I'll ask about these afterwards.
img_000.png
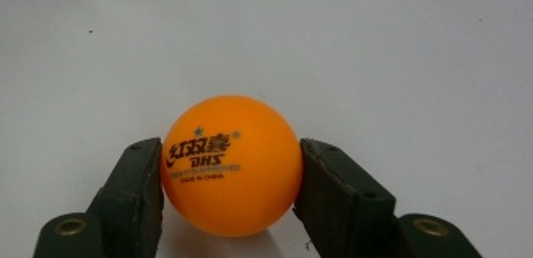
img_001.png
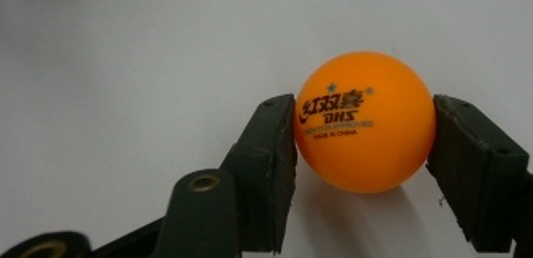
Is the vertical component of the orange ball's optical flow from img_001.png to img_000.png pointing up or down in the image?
down

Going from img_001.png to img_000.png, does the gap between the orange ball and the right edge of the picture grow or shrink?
grow

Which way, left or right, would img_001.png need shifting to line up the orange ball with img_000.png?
left

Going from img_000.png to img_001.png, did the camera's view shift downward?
yes

